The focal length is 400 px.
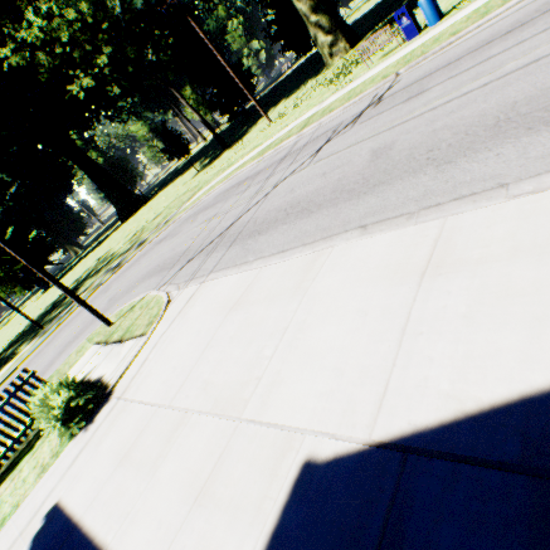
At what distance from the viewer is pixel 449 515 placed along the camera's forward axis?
2.71 m

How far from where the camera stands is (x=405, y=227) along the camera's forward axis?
5.78 meters

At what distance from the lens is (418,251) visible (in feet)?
16.7

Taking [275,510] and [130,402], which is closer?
[275,510]

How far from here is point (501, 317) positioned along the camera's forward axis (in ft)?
11.3

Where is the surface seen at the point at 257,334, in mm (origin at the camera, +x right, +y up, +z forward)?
(-255, -939, 6499)

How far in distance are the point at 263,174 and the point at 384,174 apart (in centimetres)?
899

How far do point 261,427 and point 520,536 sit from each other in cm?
300

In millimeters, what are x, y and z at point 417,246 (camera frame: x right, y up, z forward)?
(1907, 388, 5202)

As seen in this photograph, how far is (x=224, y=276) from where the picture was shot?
388 inches

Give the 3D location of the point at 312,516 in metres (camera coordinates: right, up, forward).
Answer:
(0.34, -2.08, 3.49)

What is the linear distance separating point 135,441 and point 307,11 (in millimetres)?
30471

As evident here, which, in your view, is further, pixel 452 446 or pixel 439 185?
pixel 439 185

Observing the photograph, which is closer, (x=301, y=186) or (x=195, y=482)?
(x=195, y=482)

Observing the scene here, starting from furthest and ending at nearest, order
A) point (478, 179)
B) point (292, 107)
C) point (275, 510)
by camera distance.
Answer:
point (292, 107), point (478, 179), point (275, 510)

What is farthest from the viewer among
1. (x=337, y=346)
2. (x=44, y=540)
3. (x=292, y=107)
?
(x=292, y=107)

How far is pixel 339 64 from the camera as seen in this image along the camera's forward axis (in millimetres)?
26707

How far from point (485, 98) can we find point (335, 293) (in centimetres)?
493

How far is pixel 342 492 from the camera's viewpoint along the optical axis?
3.44 meters

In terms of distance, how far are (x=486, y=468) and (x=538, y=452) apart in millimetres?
368

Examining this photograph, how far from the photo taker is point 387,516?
3026mm

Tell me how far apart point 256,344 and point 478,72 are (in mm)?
7561

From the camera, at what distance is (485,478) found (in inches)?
107
